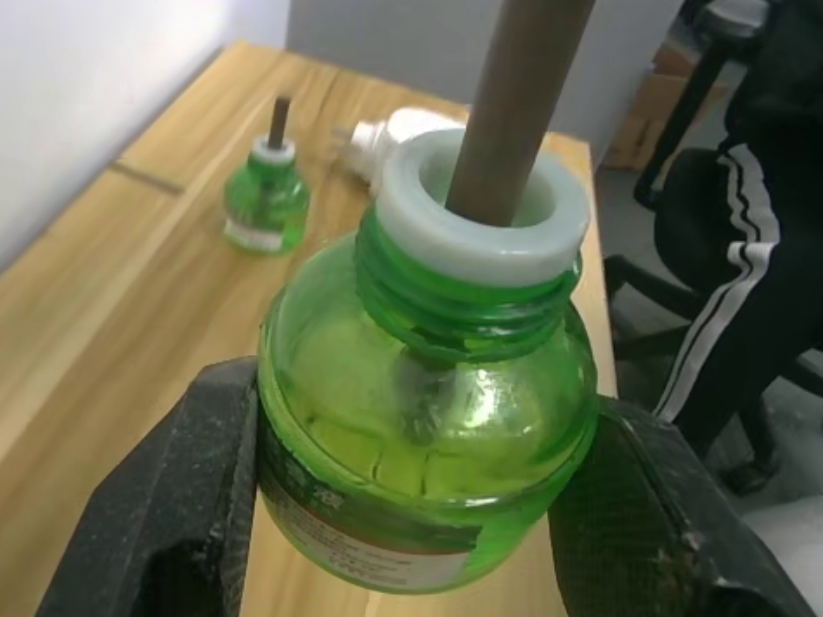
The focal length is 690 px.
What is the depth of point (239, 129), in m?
0.451
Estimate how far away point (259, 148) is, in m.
0.337
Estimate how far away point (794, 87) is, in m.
0.880
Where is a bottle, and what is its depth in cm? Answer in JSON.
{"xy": [430, 375], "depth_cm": 7.4}
